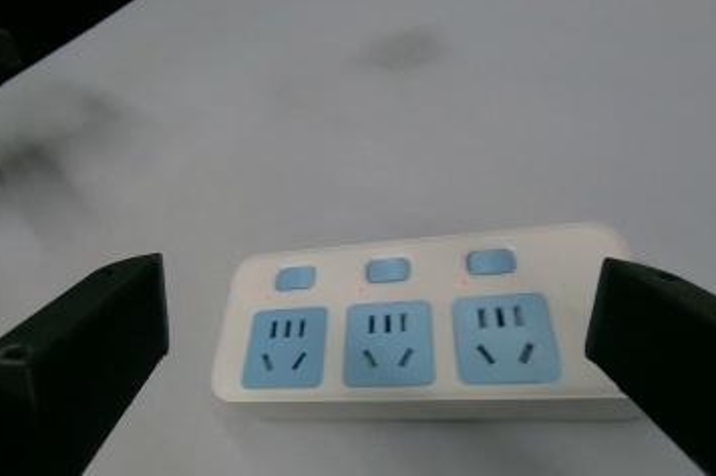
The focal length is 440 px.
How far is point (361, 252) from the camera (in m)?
0.197
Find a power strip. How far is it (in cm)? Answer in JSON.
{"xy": [427, 328], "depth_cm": 16.6}
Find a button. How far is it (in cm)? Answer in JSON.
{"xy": [489, 262], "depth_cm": 17.6}
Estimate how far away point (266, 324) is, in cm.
18.8
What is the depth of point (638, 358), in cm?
7.8
